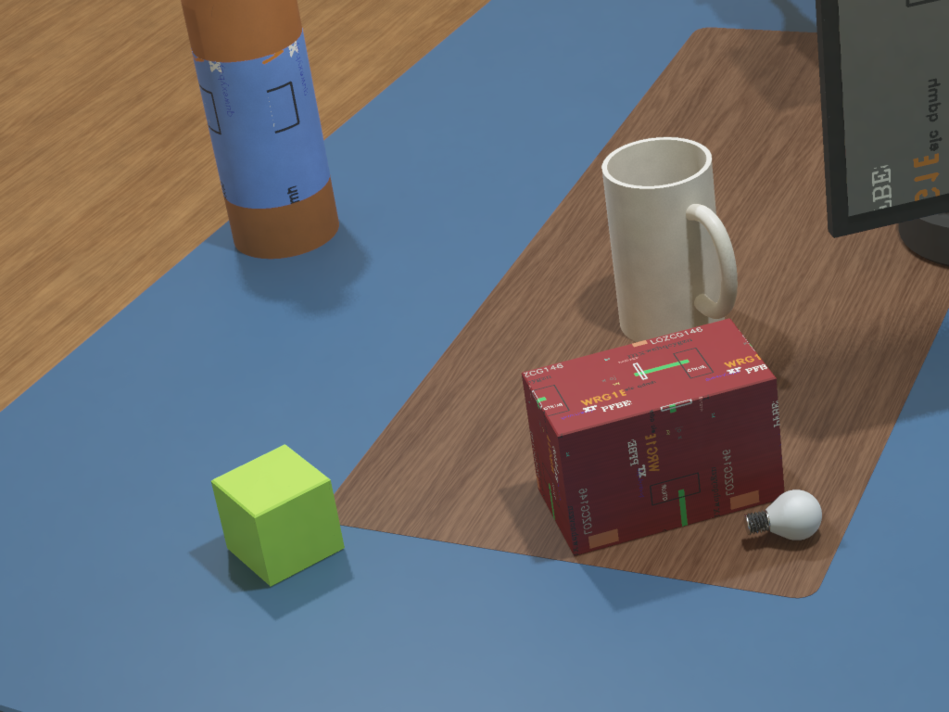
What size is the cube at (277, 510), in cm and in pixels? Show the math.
Physical size ≈ 6.7 cm
Edges: (252, 460), (306, 568)
Size in the image = √((306 - 252)² + (568 - 460)²) = 121 px
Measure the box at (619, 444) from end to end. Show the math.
Physical size ≈ 14.1 cm
Edges: (534, 467), (777, 404)
Size in the image = √((777 - 534)² + (467 - 404)²) = 251 px
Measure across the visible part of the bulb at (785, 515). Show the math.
Physical size ≈ 4.1 cm
Edges: (743, 515), (821, 515)
Size in the image = 821 - 743 = 78 px
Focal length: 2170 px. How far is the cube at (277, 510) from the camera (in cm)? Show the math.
Depth = focal length · physical size / size in the image = 2170 · 6.7 / 121 = 120.2 cm
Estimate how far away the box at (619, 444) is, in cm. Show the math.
Depth = focal length · physical size / size in the image = 2170 · 14.1 / 251 = 121.9 cm
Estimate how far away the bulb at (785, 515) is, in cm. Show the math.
Depth = focal length · physical size / size in the image = 2170 · 4.1 / 78 = 114.1 cm
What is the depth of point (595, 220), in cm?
149.5
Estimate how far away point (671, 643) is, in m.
1.11
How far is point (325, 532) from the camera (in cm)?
119.9
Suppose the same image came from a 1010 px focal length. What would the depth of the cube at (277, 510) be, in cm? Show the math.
Depth = focal length · physical size / size in the image = 1010 · 6.7 / 121 = 55.9 cm
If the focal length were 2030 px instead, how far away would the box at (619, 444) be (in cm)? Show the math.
Depth = focal length · physical size / size in the image = 2030 · 14.1 / 251 = 114.0 cm
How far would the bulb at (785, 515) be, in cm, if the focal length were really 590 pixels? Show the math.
Depth = focal length · physical size / size in the image = 590 · 4.1 / 78 = 31.0 cm
